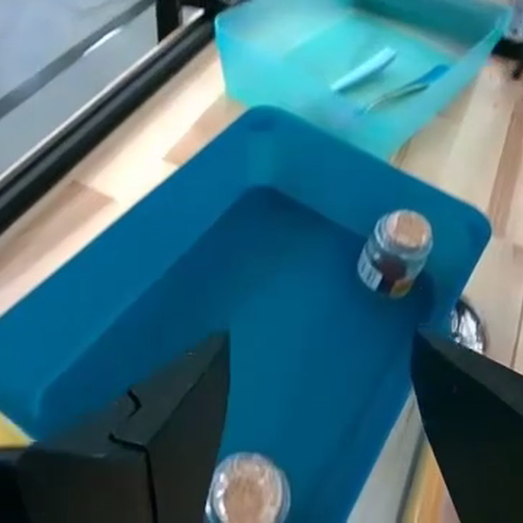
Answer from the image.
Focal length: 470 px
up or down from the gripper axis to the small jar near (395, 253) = Down.
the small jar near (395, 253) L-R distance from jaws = 61 mm right.
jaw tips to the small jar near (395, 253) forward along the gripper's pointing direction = 184 mm.
